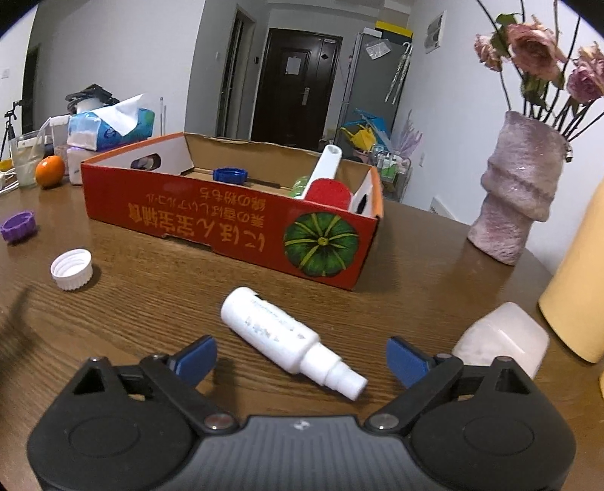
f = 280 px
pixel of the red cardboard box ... x=227, y=223
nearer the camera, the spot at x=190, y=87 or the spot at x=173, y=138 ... The spot at x=173, y=138
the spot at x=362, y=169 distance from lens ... 389 mm
